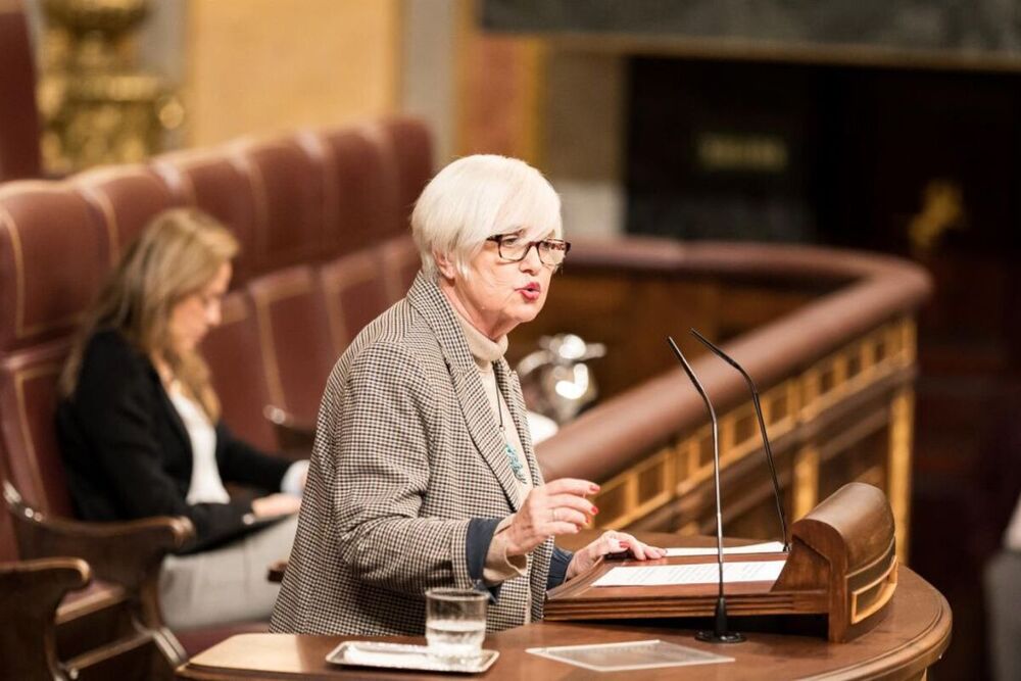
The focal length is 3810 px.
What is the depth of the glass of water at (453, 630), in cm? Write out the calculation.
Edge pixels: (456, 588), (456, 663)
True span across the line of sight ≈ 8.2 cm
Apparent span = 663 - 588 = 75 px
Distance = focal length * true span / apparent span = 3810 * 8.2 / 75 = 416.6 cm
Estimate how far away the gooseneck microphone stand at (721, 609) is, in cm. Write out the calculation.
Edge pixels: (674, 339), (707, 642)
True span across the line of sight ≈ 35.2 cm
Apparent span = sqrt((707 - 674)^2 + (642 - 339)^2) = 305 px
Distance = focal length * true span / apparent span = 3810 * 35.2 / 305 = 439.7 cm
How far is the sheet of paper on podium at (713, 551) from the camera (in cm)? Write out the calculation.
Edge pixels: (666, 553), (784, 546)
True span across the line of sight ≈ 15.8 cm
Apparent span = sqrt((784 - 666)^2 + (553 - 546)^2) = 118 px
Distance = focal length * true span / apparent span = 3810 * 15.8 / 118 = 510.2 cm
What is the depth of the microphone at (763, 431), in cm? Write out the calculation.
Edge pixels: (694, 328), (788, 548)
True span across the line of sight ≈ 29.6 cm
Apparent span = sqrt((788 - 694)^2 + (548 - 328)^2) = 239 px
Distance = focal length * true span / apparent span = 3810 * 29.6 / 239 = 471.9 cm
